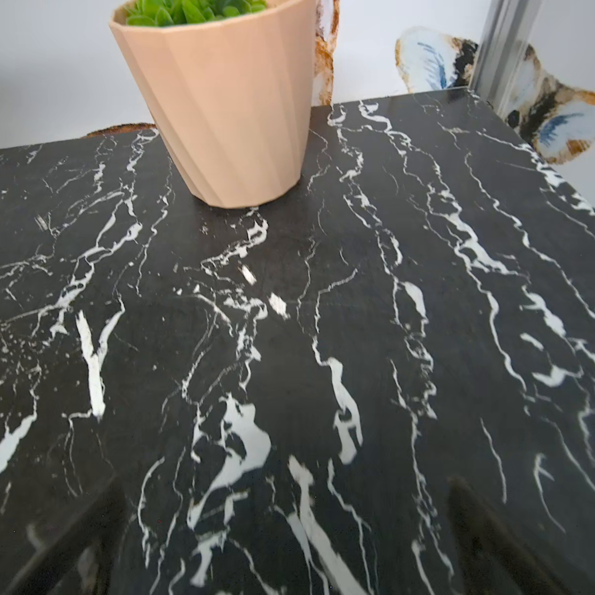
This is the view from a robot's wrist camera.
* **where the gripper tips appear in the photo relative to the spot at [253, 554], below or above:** above
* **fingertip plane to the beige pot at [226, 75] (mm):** 169
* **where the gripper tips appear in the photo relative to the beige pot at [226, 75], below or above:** below
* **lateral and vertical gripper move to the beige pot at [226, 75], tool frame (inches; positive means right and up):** [-1.5, 4.4]
